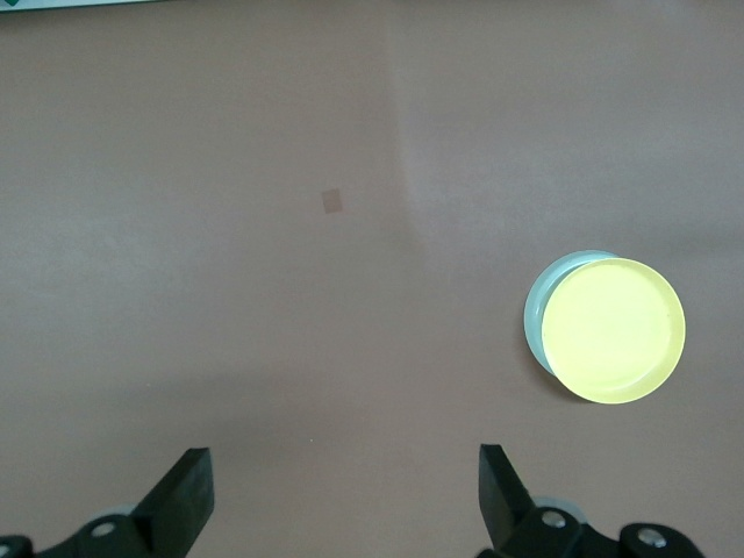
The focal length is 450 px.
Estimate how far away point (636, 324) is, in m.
0.56
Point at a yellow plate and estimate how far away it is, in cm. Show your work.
Position in the image: (613, 322)
Edges: (599, 260), (628, 401)
Apparent size = √((628 - 599)² + (401 - 260)²) = 144 px
Real size ≈ 17.7 cm
Distance from the camera = focal length · real size / apparent size = 450 · 17.7 / 144 = 55.3 cm
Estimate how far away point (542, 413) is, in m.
0.60
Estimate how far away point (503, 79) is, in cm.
59.2
